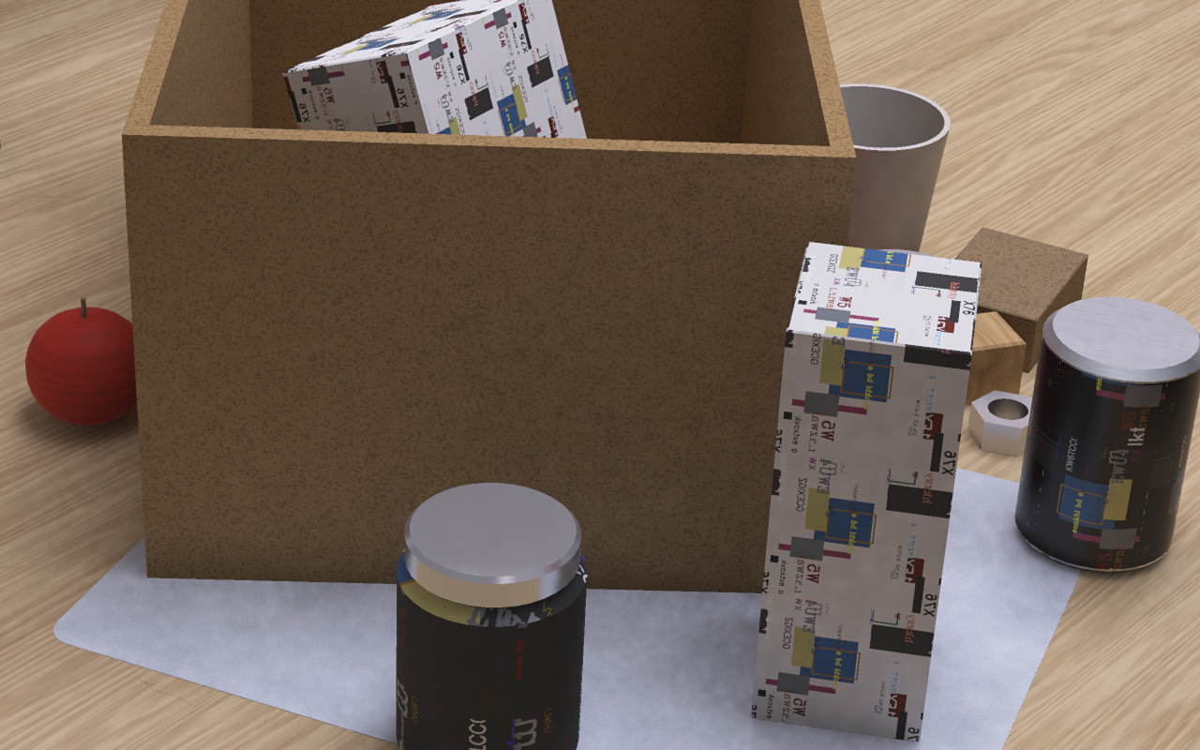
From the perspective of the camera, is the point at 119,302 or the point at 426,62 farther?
the point at 119,302

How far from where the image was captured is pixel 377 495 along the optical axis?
1140 mm

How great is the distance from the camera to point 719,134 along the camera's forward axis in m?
1.48

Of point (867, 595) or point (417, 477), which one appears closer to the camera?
point (867, 595)

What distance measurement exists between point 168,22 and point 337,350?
6.80 inches

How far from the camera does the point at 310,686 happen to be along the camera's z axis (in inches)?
43.21

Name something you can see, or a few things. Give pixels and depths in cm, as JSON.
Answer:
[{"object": "jar", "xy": [490, 622], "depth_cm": 99.3}, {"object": "box", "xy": [862, 487], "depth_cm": 102.4}]

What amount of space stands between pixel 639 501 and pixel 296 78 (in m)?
0.24

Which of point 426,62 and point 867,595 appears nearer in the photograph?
point 867,595

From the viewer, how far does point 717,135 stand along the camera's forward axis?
148.3 centimetres

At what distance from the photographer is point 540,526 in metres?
1.02

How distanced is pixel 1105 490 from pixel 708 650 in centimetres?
19.7

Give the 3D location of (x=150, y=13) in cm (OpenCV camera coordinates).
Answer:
(-29.8, -24.0, 171.1)

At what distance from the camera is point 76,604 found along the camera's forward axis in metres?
1.14

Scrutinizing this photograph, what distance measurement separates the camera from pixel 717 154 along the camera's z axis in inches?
41.62

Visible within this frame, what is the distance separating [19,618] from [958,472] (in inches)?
17.90

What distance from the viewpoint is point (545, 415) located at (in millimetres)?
1120

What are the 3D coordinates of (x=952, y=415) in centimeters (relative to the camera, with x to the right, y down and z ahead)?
(13.7, 1.6, 100.0)
